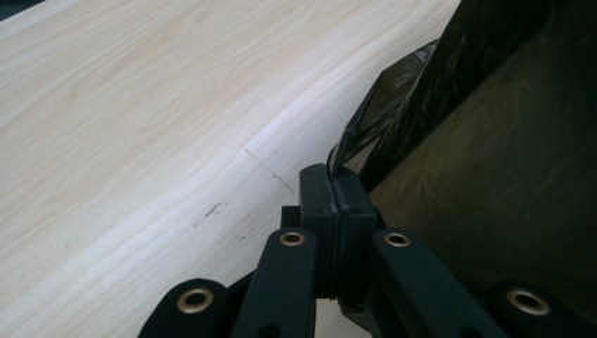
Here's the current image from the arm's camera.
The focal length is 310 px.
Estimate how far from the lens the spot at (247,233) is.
The depth is 18.3 centimetres.

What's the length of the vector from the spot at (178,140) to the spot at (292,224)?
About 14.8 centimetres, straight-line.

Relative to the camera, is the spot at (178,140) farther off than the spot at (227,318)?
yes

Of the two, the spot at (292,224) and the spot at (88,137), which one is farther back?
The spot at (88,137), I'd say.

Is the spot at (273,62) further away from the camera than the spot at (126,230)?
yes

